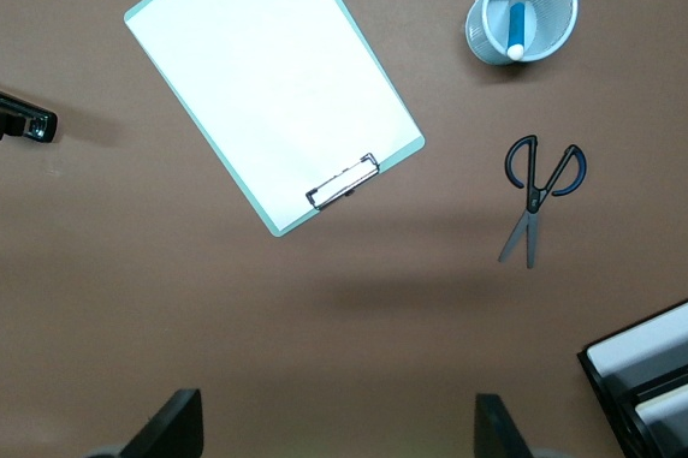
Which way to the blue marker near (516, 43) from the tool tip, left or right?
right

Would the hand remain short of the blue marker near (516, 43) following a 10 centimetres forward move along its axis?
Yes.

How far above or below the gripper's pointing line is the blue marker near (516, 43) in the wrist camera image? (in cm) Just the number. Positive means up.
20.4

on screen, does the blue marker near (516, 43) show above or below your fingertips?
Above.

